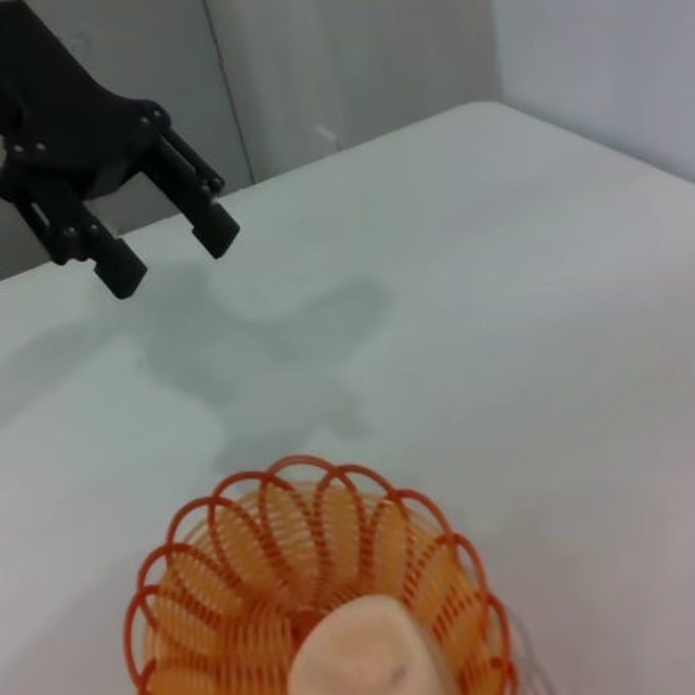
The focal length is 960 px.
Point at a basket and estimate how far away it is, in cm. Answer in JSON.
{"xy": [277, 552], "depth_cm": 42.6}
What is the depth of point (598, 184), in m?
0.716
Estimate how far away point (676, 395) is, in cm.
50.8
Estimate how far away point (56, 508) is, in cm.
53.6
